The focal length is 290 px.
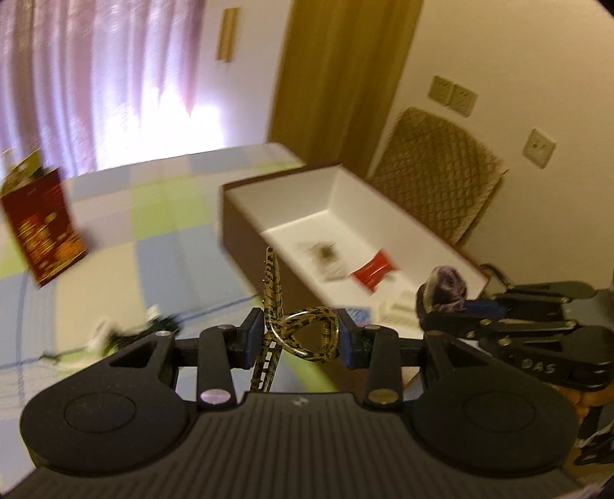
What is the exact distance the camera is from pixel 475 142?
70.4 cm

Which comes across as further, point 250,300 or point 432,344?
point 250,300

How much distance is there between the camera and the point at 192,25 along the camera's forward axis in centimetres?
100.9

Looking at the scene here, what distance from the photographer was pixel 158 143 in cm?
136.5

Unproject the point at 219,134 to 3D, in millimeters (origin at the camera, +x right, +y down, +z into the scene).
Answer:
(-347, -476, 1135)

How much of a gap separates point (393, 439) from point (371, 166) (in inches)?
46.48

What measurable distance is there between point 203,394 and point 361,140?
107.9 centimetres

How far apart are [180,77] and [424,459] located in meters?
1.579

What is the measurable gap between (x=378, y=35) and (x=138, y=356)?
99.8 centimetres

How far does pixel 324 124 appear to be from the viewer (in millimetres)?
863

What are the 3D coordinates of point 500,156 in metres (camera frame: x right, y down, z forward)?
(0.615, -0.273, 0.691)

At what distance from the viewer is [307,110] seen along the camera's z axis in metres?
0.792

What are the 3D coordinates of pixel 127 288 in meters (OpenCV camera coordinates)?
(-0.254, 0.063, 0.362)

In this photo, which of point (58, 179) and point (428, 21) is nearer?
point (58, 179)

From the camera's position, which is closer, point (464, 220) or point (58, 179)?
point (58, 179)

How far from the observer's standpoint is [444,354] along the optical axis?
0.077 m

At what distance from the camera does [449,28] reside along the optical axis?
2.127ft

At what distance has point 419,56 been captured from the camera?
0.788 meters

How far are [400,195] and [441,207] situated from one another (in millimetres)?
166

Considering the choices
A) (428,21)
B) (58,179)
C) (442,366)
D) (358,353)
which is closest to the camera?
(442,366)

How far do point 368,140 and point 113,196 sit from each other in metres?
0.896

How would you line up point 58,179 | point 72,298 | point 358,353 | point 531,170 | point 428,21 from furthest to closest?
point 428,21 → point 531,170 → point 72,298 → point 58,179 → point 358,353

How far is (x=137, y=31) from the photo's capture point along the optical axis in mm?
882
